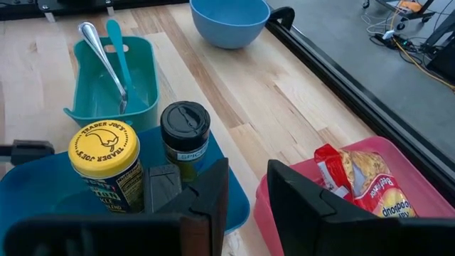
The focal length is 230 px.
To line up the gripper with the yellow-lidded jar @ (103, 153), which way, left or right, should the yellow-lidded jar @ (103, 153) be moved in the camera's view?

Right.

Putting the yellow-lidded jar @ (103, 153) and the dark spice jar @ (184, 128) in a lunchbox without changing their sideways order in the image, on which side does the dark spice jar @ (184, 128) end up: left or right?

Right.

